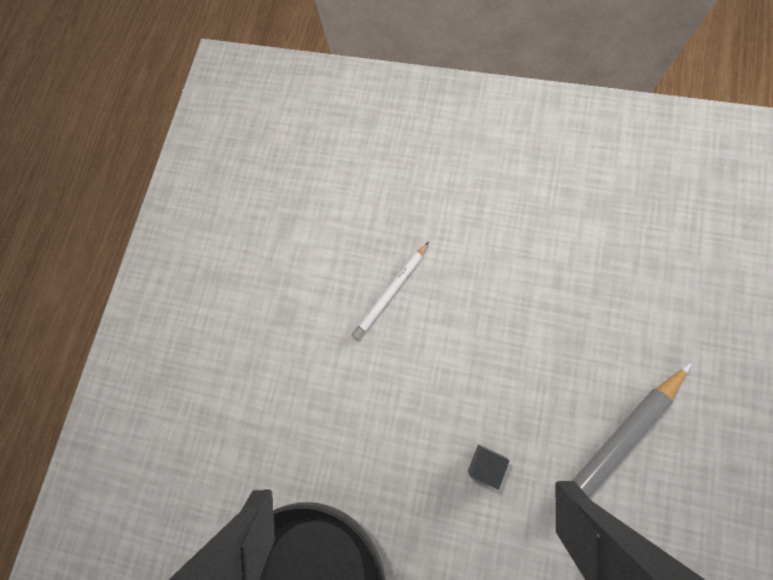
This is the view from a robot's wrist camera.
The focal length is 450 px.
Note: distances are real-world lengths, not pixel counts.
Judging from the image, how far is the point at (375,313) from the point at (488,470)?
0.148 m
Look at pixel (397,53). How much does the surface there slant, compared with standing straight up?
0°
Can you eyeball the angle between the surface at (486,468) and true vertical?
90°
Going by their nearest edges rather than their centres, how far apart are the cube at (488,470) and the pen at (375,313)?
0.125 m
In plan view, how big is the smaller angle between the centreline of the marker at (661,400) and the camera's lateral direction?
45°
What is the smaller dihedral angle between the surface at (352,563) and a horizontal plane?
0°
